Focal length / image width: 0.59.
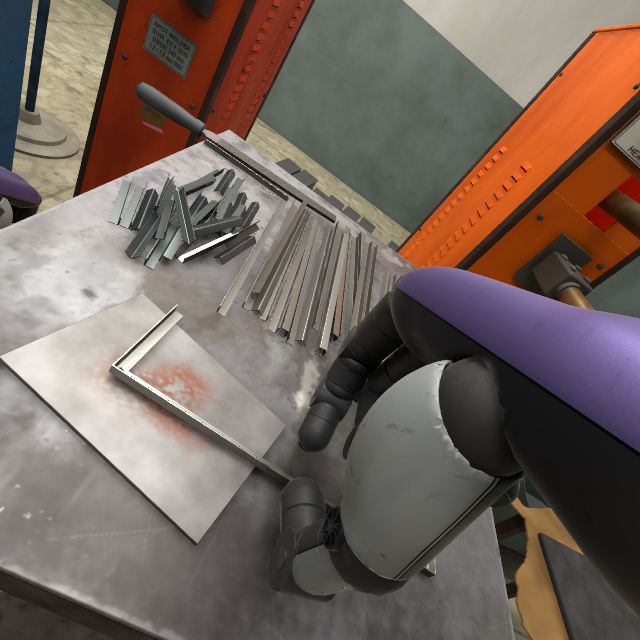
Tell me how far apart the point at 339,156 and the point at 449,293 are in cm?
319.2

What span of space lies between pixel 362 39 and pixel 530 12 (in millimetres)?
1037

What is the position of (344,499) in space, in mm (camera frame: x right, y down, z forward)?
(10, 72, 157)

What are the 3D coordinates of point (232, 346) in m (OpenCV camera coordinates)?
(-0.077, 0.023, 0.342)

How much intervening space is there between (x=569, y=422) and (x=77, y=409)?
251 millimetres

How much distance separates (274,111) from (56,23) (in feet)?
4.54

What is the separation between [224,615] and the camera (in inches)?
8.35

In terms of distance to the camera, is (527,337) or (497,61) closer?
(527,337)

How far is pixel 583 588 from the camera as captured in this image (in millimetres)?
819

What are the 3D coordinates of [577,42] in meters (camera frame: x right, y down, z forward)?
(1.614, -1.739, 2.442)

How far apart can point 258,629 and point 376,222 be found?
2.98 metres

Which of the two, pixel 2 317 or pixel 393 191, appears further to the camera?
pixel 393 191

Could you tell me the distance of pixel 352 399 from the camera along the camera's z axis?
288 millimetres

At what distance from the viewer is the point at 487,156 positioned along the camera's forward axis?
3.898 ft

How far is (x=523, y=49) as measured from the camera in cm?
251.0

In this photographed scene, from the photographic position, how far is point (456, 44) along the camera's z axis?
255.8 centimetres

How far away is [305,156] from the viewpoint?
308.0 cm

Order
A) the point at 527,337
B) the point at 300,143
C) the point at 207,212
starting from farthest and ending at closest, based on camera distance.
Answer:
1. the point at 300,143
2. the point at 207,212
3. the point at 527,337

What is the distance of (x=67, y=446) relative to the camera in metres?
0.22

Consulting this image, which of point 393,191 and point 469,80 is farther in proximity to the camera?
point 393,191

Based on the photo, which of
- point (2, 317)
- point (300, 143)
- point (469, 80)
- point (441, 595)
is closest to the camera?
point (2, 317)

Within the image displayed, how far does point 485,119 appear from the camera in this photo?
2.76 m

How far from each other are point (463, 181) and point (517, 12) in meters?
2.02
